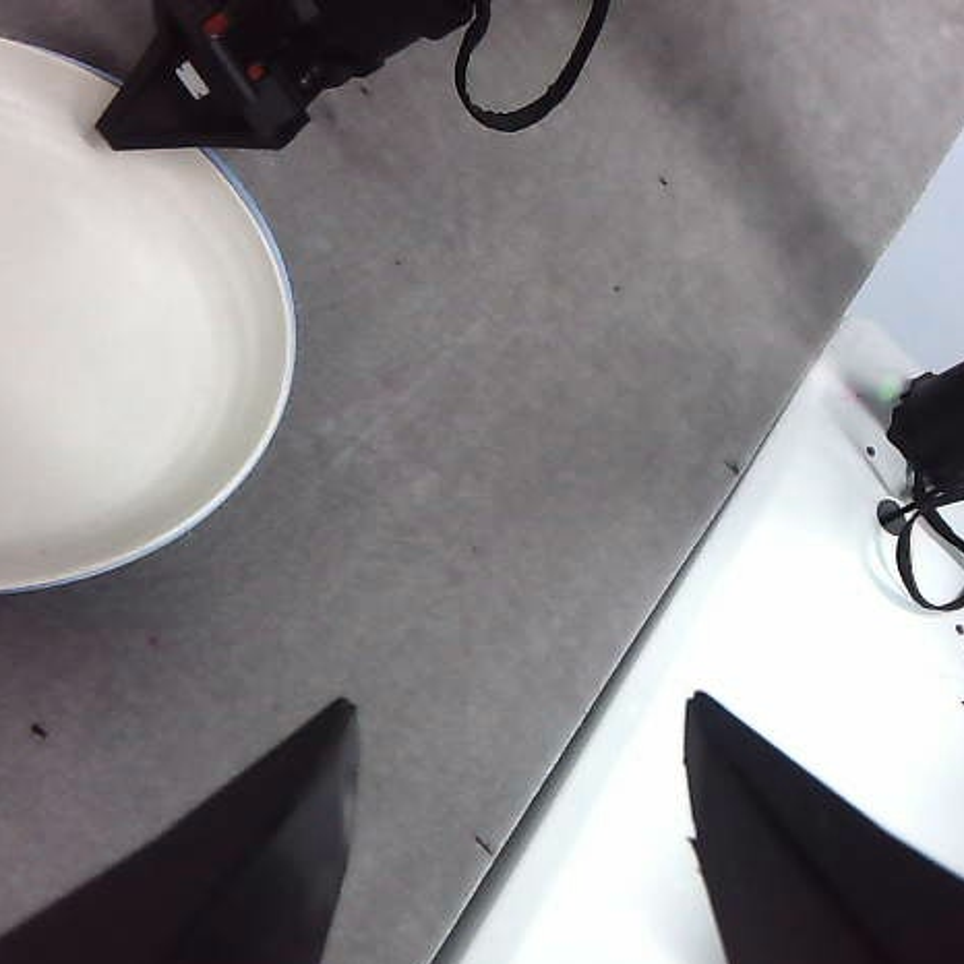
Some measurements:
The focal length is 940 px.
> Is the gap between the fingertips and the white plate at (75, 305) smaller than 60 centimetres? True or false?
true
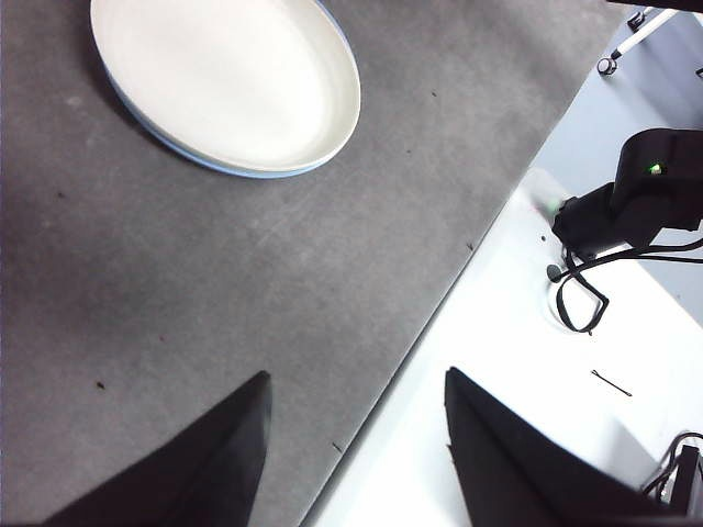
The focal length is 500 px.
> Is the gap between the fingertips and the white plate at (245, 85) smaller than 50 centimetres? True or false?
true
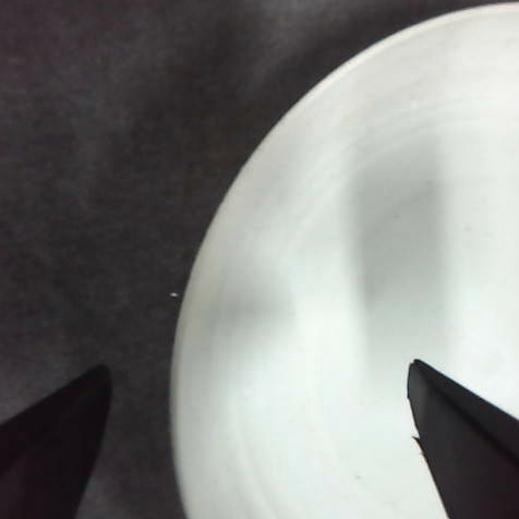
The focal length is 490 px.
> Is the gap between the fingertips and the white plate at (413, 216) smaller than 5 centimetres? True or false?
false
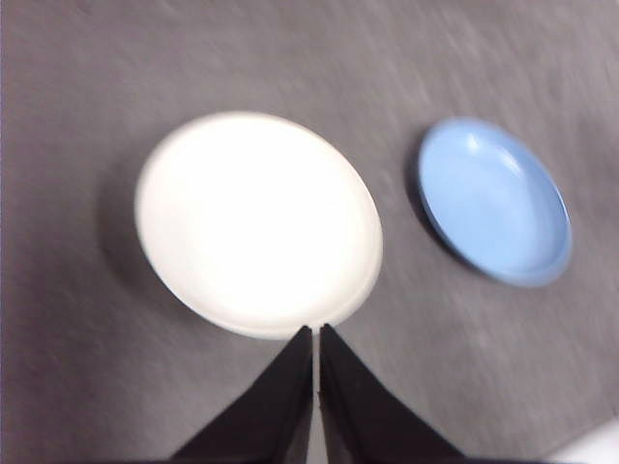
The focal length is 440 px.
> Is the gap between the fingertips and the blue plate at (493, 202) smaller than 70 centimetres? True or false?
true
